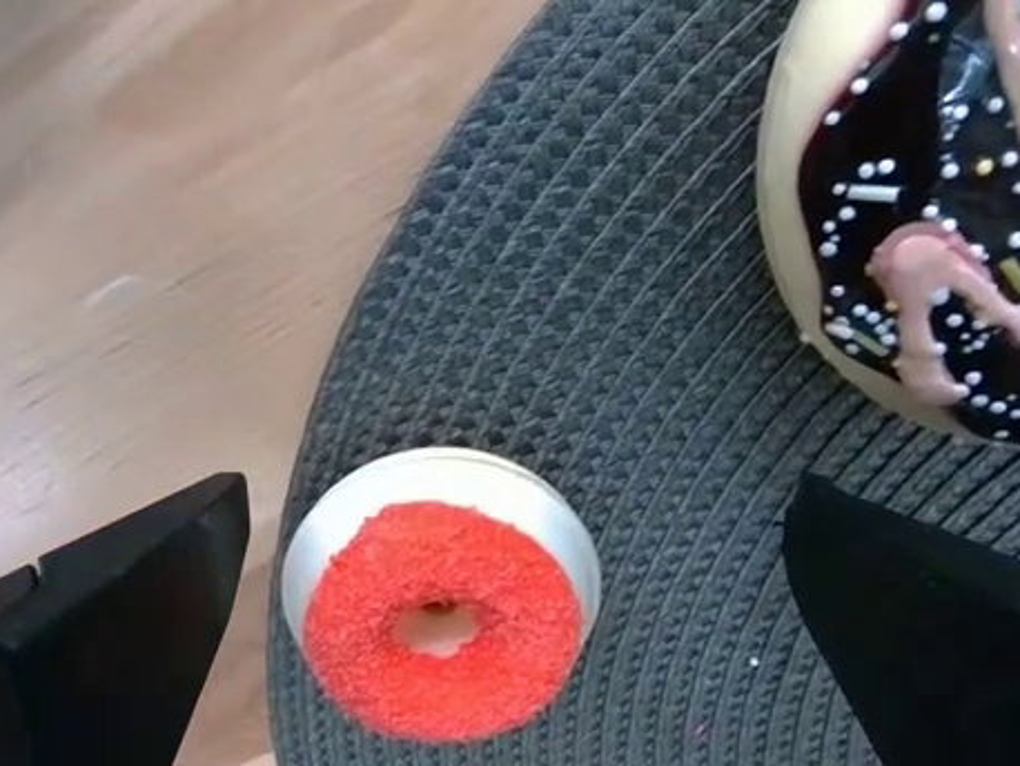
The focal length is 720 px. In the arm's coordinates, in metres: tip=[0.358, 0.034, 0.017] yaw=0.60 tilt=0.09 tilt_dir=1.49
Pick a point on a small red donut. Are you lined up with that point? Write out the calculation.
Small red donut: pixel (444, 624)
Where the gripper would land: (526, 514)
Offset right in the picture: about -0.013 m
Offset up in the picture: about -0.014 m
Picture right, in the arm's axes = (cos(yaw), sin(yaw)) = (cos(0.60), sin(0.60)) = (0.825, 0.565)
Picture up, in the arm's axes = (-sin(yaw), cos(yaw)) = (-0.565, 0.825)
Move = offset right * picture right + offset up * picture up = -0.013 * (0.825, 0.565) + (-0.014) * (-0.565, 0.825) = (-0.003, -0.019) m
Target = tip + move = (0.358, 0.034) + (-0.003, -0.019) = (0.355, 0.015) m
Distance to move = sqrt((-0.003)^2 + (-0.019)^2) = 0.019 m
Lined up (within 0.02 m)? 0.019 < 0.02, so yes
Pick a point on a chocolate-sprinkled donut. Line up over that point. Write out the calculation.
Chocolate-sprinkled donut: pixel (967, 228)
Where the gripper would land: (526, 514)
Offset right in the picture: about 0.046 m
Offset up in the picture: about 0.044 m
Picture right, in the arm's axes = (cos(yaw), sin(yaw)) = (cos(0.60), sin(0.60)) = (0.825, 0.565)
Picture up, in the arm's axes = (-sin(yaw), cos(yaw)) = (-0.565, 0.825)
Move = offset right * picture right + offset up * picture up = 0.046 * (0.825, 0.565) + 0.044 * (-0.565, 0.825) = (0.013, 0.062) m
Target = tip + move = (0.358, 0.034) + (0.013, 0.062) = (0.371, 0.096) m
Distance to move = sqrt(0.013^2 + 0.062^2) = 0.063 m
Lined up to begin with (within 0.02 m)? 0.063 >= 0.02, so no
